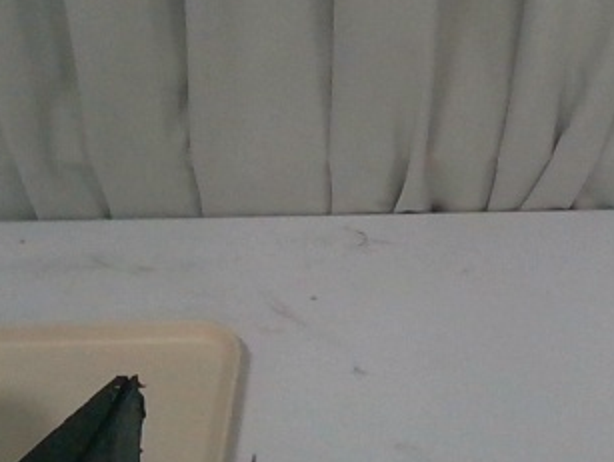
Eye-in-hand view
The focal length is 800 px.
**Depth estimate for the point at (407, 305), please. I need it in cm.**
roughly 53.5 centimetres

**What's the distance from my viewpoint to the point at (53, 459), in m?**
roughly 0.084 metres

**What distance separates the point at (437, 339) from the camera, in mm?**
roughly 504 millimetres

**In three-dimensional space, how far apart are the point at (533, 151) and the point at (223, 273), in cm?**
roughly 24.0 centimetres

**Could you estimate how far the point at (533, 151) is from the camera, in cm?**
roughly 56.7 centimetres

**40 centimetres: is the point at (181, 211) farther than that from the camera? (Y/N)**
Y

